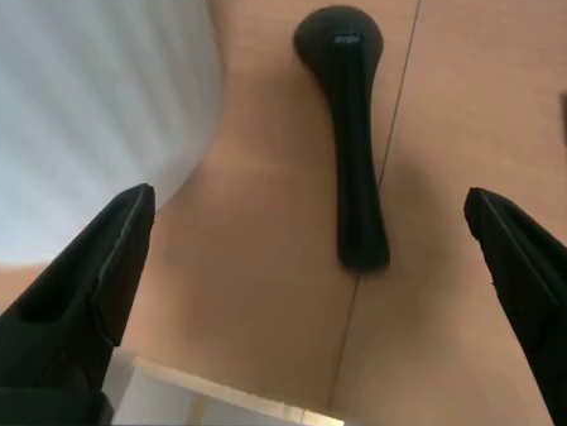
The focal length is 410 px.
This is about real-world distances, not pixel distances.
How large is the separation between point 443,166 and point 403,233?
4.8 cm

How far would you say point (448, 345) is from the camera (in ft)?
0.595

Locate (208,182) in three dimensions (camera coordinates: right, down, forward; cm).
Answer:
(-3.7, -1.5, 20.5)

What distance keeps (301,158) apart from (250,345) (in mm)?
96

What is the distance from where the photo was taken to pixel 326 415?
168mm

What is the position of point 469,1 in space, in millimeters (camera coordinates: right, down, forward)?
(125, -142, 273)

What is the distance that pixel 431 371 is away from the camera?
0.579ft

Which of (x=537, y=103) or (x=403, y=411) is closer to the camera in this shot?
(x=403, y=411)

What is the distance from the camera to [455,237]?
20.4 cm

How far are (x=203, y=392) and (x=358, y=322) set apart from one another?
71 millimetres

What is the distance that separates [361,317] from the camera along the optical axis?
184 mm

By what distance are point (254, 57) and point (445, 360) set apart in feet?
0.612

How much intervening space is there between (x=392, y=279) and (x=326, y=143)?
0.257ft

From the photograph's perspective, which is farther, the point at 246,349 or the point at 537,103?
the point at 537,103

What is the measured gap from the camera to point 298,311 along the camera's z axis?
18.3 centimetres

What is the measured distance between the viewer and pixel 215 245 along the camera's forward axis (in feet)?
0.631

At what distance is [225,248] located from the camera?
0.192 m

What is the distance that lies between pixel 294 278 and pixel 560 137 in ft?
0.570

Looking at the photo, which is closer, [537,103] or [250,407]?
[250,407]

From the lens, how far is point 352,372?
0.175 metres

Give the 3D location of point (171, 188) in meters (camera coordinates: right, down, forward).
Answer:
(-0.054, -0.012, 0.198)
